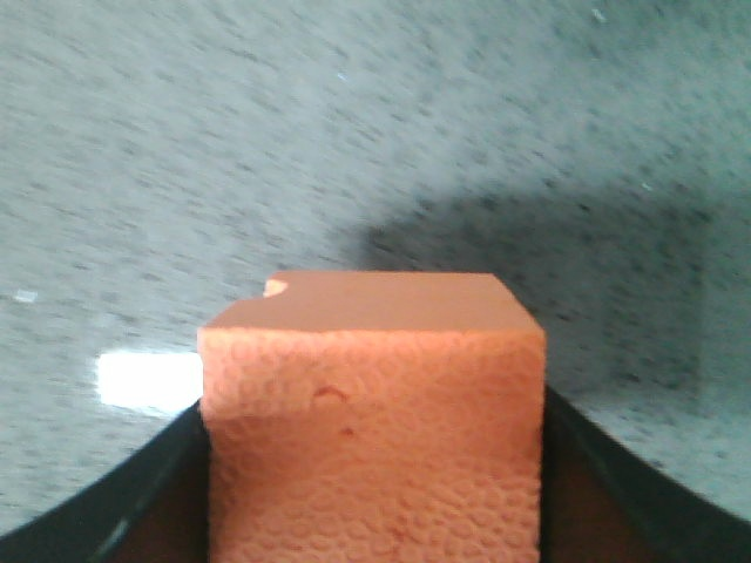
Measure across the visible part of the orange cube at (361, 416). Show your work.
True size ≈ 5.6 cm
Edge pixels: (203, 416), (541, 416)
Size in pixels = 541 - 203 = 338 px
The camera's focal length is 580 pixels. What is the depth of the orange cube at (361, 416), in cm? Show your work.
Depth = focal length × true size / size in pixels = 580 × 5.6 / 338 = 9.6 cm
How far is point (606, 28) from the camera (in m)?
0.17
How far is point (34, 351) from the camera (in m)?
0.20
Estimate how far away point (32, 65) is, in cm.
19.6
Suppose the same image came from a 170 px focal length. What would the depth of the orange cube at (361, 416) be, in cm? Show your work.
Depth = focal length × true size / size in pixels = 170 × 5.6 / 338 = 2.8 cm
